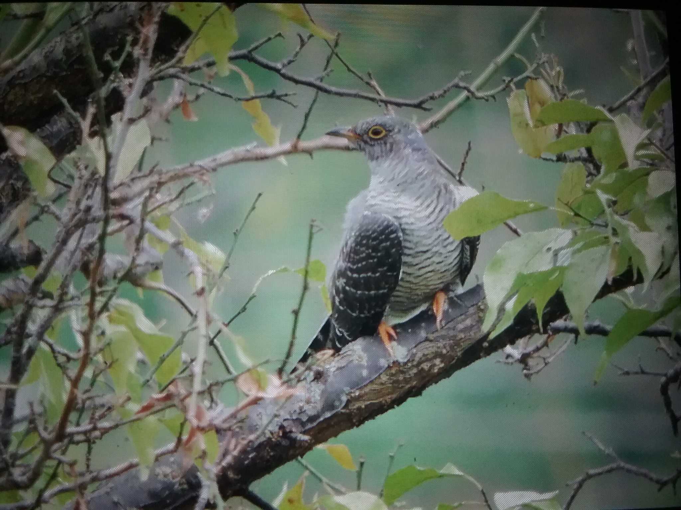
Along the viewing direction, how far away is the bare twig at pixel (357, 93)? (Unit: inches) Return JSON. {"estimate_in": 30.8}
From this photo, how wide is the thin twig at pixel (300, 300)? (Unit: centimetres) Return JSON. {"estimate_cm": 0.4}
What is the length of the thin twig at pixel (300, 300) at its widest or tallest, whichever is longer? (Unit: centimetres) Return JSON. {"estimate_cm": 11.7}
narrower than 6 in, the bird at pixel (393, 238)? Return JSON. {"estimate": true}
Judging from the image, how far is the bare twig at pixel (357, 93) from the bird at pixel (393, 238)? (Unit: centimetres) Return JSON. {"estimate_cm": 12.4}
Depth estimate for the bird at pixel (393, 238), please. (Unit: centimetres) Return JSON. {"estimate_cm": 76.1}
